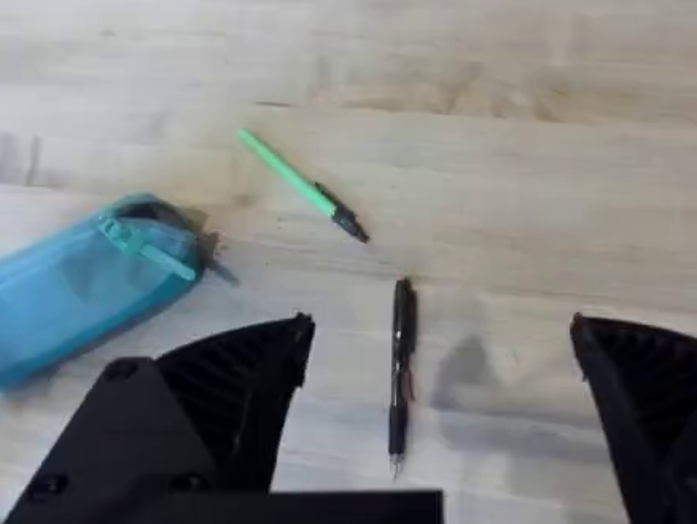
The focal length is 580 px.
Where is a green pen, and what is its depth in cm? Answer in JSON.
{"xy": [331, 207], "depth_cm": 45.4}
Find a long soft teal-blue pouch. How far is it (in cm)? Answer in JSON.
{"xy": [24, 311], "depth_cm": 41.4}
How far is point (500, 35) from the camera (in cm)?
46.6
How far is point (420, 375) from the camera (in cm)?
43.4
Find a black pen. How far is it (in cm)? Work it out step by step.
Pixel: (403, 333)
Opposite edges: (394, 478), (407, 279)
Size in pixels = sqrt((407 - 394)^2 + (478 - 279)^2) = 199 px
True size ≈ 14.7 cm
Distance from the camera = focal length * true size / size in pixels = 580 * 14.7 / 199 = 42.8 cm
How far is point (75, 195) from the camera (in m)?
0.501
